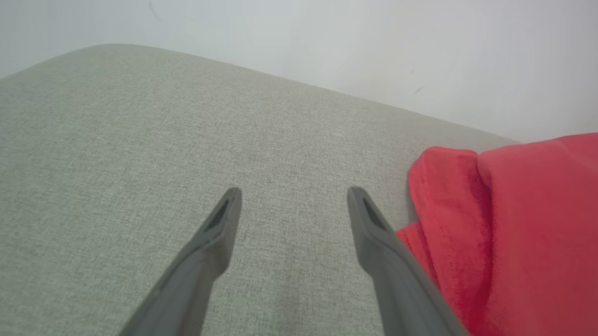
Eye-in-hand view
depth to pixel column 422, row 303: 6 cm
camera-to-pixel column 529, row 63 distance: 56 cm
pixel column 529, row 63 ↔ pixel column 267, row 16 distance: 56 cm
